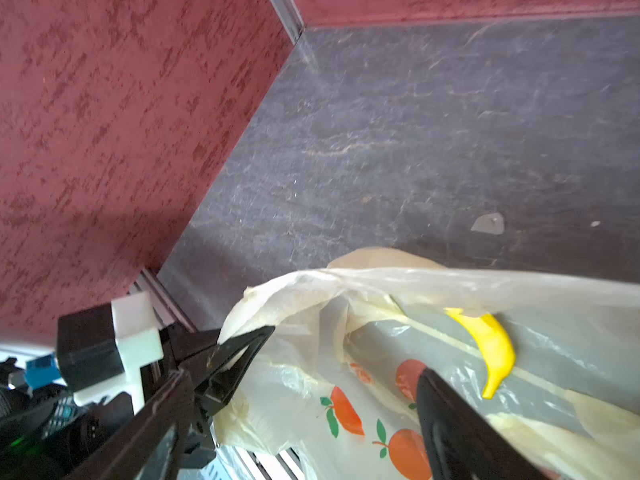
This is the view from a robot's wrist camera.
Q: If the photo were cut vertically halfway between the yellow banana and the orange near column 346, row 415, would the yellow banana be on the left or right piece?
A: Right.
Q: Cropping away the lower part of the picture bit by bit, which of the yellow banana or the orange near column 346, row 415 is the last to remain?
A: The yellow banana.
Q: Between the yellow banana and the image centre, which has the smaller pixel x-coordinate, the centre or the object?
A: The centre.
